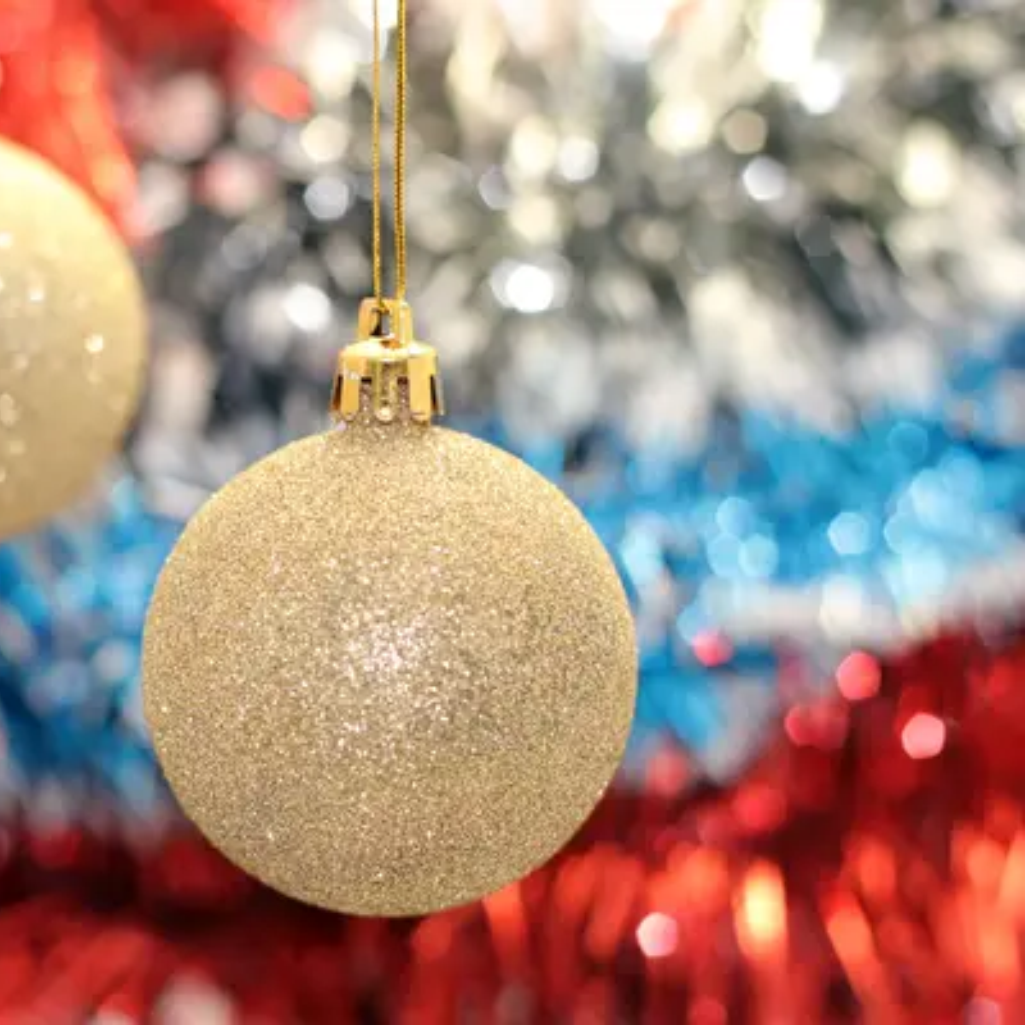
(1) Estimate, in the real 3D scene, the distance from the spot at pixel [426, 529] to the spot at pixel [508, 588]. In cm, please. Return JSON.
Solution: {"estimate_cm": 1.2}
(2) What depth does the camera see the gold glitter ornament near [390, 657] at (cm)? Return JSON.
Solution: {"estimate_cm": 34.4}
(3) Tell me how far into the scene the gold ornament cap near [388, 370] sits, measured from the camera. In cm, please. Return JSON.
Solution: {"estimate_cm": 36.6}
